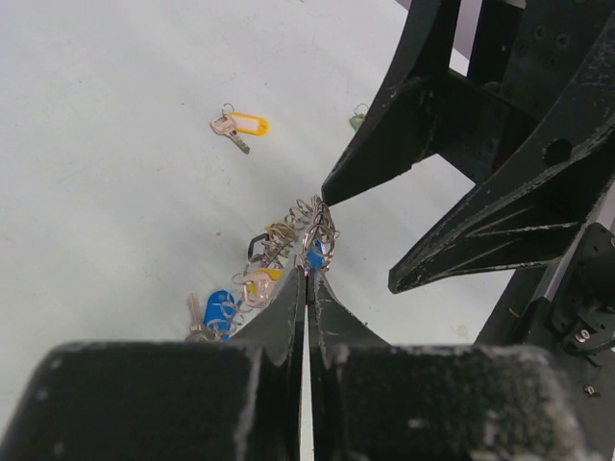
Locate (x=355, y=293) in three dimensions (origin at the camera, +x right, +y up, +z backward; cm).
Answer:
(4.2, -5.8, -36.0)

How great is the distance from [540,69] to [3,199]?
38.1 cm

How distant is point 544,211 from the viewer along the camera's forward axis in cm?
16.0

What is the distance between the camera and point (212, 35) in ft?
1.528

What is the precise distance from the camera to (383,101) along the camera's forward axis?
0.604 ft

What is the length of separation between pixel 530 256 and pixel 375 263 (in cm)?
21.6

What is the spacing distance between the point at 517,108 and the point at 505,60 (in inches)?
0.86

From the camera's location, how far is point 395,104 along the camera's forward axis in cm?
18.3

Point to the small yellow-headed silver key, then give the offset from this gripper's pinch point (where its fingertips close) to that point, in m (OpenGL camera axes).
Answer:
(238, 125), offset (-0.077, 0.136, -0.260)

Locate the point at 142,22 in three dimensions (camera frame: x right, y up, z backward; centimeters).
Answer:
(-19.9, 25.0, -44.0)

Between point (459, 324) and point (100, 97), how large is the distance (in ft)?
1.417

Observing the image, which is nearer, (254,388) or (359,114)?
(254,388)

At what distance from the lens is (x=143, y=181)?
0.349 m

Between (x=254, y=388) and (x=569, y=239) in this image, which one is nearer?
(x=254, y=388)

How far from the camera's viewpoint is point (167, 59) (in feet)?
1.400

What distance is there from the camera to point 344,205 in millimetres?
405

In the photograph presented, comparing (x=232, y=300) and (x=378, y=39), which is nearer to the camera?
(x=232, y=300)

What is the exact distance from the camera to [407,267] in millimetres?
158

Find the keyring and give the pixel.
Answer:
(309,234)
